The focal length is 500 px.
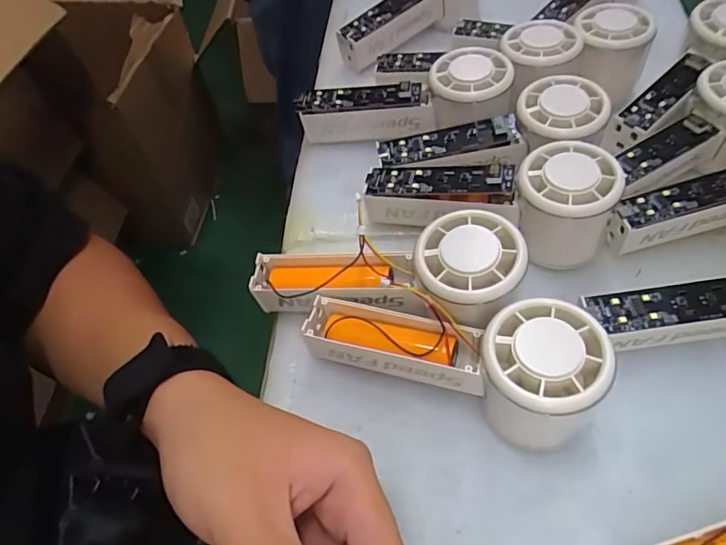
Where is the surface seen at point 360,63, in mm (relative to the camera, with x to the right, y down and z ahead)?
(-2, -184, 441)

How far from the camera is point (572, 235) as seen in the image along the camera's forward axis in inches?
11.81

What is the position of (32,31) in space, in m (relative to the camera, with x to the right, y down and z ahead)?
(-0.472, -0.345, 0.745)

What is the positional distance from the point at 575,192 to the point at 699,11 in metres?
0.231

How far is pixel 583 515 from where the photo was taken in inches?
9.22

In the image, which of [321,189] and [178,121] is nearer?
[321,189]

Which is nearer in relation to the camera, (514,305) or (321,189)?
(514,305)

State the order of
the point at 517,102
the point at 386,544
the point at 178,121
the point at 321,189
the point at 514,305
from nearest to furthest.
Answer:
the point at 386,544
the point at 514,305
the point at 517,102
the point at 321,189
the point at 178,121

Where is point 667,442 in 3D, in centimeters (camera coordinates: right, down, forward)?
(16.0, 8.9, 25.3)

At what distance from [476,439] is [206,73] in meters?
1.273

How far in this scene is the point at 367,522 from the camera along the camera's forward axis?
0.623 feet

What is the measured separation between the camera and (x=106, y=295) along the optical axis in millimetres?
304

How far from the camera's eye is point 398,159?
0.334m

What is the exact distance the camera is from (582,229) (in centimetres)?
29.7

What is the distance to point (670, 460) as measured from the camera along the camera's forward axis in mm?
249

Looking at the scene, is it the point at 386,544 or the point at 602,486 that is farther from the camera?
the point at 602,486

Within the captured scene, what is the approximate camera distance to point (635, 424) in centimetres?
25.6

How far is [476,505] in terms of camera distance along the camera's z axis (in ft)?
0.791

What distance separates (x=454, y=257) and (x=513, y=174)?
0.268 ft

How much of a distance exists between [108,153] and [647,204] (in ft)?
3.176

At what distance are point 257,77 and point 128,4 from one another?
322 mm

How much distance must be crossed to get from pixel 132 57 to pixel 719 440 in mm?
1122

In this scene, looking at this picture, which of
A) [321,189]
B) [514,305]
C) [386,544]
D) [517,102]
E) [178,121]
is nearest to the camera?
[386,544]
